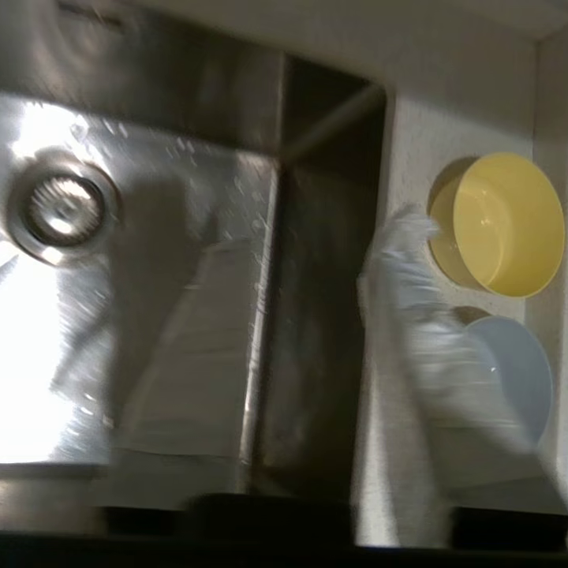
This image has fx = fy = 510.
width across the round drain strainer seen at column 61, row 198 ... 0.110 m
